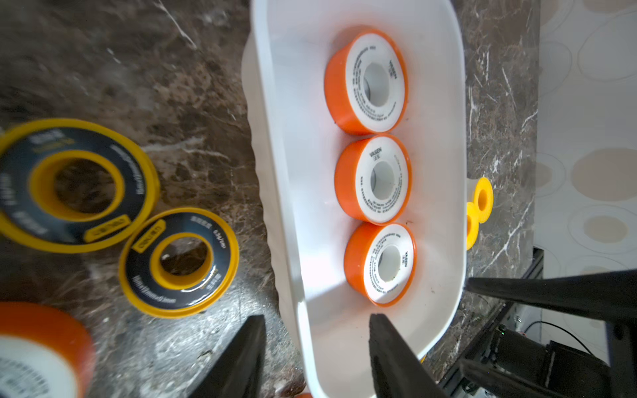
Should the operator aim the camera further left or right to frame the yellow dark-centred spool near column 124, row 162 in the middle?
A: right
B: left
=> B
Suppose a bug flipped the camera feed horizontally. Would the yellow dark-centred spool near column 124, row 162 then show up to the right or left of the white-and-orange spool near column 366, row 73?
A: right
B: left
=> A
